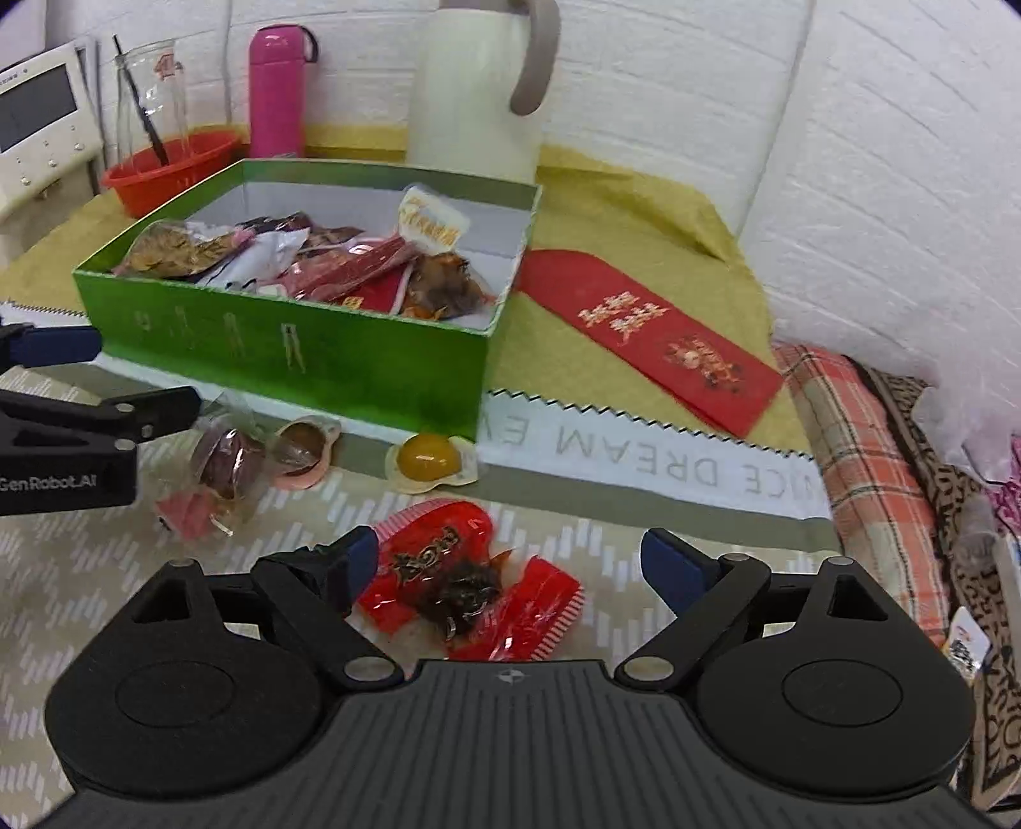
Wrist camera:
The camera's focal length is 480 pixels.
**Question:** To nest the round yellow sweet onto the red envelope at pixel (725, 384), which horizontal direction must the round yellow sweet move as the camera sees it: right or left?
**Answer:** Right.

**Question:** If the arm picks up objects in order from the right of the image to the left, which does it grab first, the red envelope or the round yellow sweet?
**Answer:** The red envelope.

